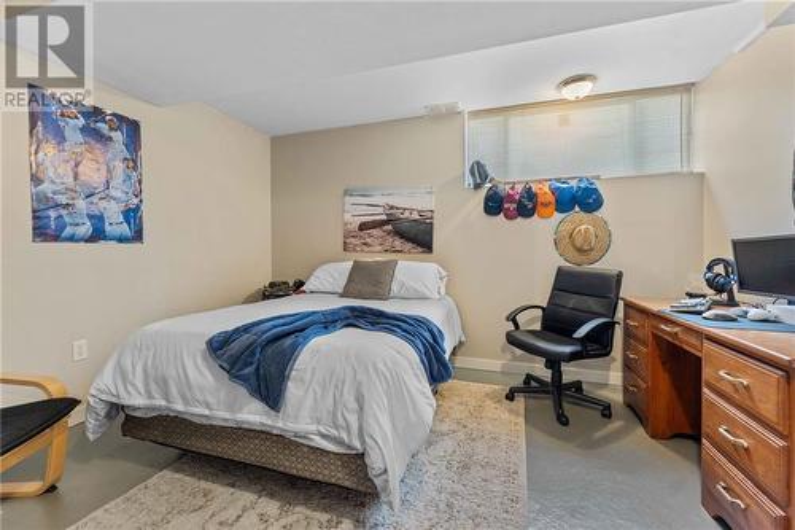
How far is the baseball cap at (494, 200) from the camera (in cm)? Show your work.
Endpoints: (493, 184), (493, 216)
Physical span ≈ 29.3 cm
Span in the image = 216 - 184 = 32 px
Focal length ≈ 360 px
Depth = focal length × physical span / span in the image = 360 × 29.3 / 32 = 329.6 cm
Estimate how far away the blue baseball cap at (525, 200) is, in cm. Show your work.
Endpoints: (527, 182), (525, 218)
Physical span ≈ 32.4 cm
Span in the image = √((527 - 525)² + (218 - 182)²) = 36 px
Depth = focal length × physical span / span in the image = 360 × 32.4 / 36 = 324.0 cm
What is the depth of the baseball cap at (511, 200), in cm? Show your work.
Endpoints: (511, 184), (510, 220)
Physical span ≈ 33.1 cm
Span in the image = √((511 - 510)² + (220 - 184)²) = 36 px
Depth = focal length × physical span / span in the image = 360 × 33.1 / 36 = 331.0 cm
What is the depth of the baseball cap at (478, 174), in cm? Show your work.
Endpoints: (471, 162), (484, 186)
Physical span ≈ 26.0 cm
Span in the image = √((484 - 471)² + (186 - 162)²) = 27 px
Depth = focal length × physical span / span in the image = 360 × 26.0 / 27 = 346.7 cm
